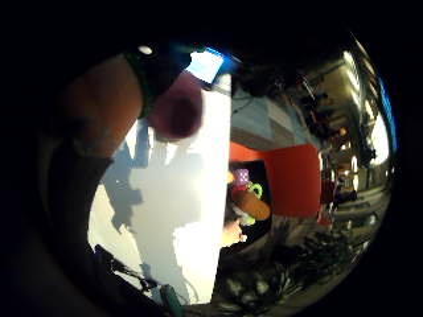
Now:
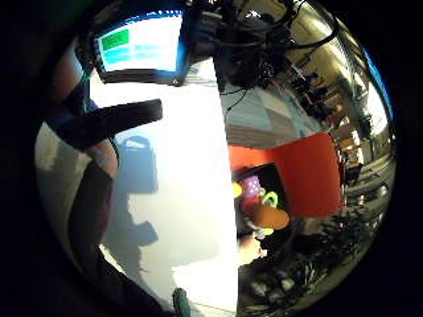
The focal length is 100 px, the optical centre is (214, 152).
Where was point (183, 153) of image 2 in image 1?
[206, 127]
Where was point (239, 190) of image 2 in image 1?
[232, 178]
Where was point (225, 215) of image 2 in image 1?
[222, 166]
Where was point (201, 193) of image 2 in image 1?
[212, 149]
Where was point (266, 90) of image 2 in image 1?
[273, 101]
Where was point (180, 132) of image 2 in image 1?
[207, 116]
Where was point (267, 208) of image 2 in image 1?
[252, 196]
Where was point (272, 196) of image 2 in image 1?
[258, 187]
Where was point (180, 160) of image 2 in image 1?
[205, 130]
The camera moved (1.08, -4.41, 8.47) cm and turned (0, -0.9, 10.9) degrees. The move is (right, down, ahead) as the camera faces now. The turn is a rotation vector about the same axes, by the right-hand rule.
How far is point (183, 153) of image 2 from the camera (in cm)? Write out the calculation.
Match in image 1: (206, 127)
Lens distortion: small
With the camera's turn undone = (206, 127) rotated by (0, 0.9, -10.9) degrees = (203, 129)
Disparity in y = 129 - 153 = -24 px
Pixels from centre = 129 - 152 = -23 px
Depth = (focal length * move down - pixels from centre * move ahead) / disparity = (100 * (-4.41) - (-23) * 8.47) / (-24) = (-441 - (-194.81)) / (-24) = -246.19 / (-24) = 10.3 cm
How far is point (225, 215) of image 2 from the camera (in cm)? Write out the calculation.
Match in image 1: (222, 166)
Lens distortion: too large to triangulate
Depth by eye ≈ 9.2 cm
